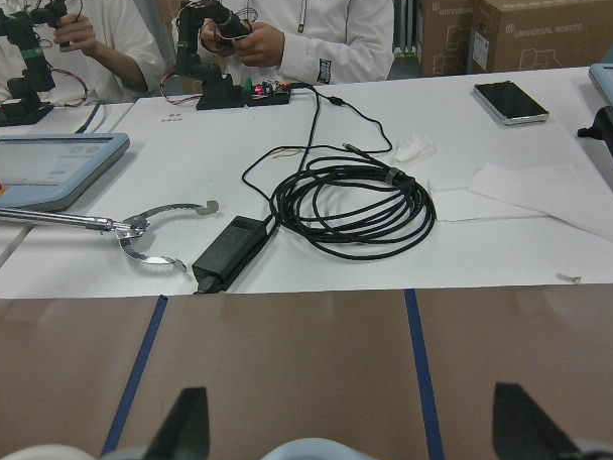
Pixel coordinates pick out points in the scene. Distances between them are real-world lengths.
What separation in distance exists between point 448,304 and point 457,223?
0.227 meters

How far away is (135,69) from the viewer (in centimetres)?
130.9

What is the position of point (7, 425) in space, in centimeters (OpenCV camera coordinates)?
(-23.7, 15.5, 37.3)

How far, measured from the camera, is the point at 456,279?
21.39 inches

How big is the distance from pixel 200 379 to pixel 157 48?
1.276m

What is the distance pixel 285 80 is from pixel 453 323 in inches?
36.01

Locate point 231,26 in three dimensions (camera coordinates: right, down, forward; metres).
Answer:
(-0.167, -0.451, 1.041)

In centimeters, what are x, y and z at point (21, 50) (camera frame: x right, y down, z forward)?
(-59.1, -37.2, 97.4)

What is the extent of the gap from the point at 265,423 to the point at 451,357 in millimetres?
155

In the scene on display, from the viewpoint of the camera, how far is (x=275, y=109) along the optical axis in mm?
956

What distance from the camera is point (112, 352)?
418mm

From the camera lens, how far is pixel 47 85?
1.010 metres

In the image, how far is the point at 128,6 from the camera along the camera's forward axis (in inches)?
53.24

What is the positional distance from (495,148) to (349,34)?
0.625m

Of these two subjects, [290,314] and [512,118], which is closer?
[290,314]

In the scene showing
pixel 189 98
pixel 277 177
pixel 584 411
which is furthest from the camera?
pixel 189 98

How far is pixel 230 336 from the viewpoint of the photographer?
1.371ft

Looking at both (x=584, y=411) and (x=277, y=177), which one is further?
(x=277, y=177)

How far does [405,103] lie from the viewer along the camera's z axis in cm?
91.3

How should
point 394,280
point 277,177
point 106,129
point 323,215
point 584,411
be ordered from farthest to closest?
point 106,129 → point 277,177 → point 323,215 → point 394,280 → point 584,411

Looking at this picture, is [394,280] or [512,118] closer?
[394,280]

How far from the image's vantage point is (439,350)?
38.3 centimetres

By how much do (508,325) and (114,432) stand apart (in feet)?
1.073
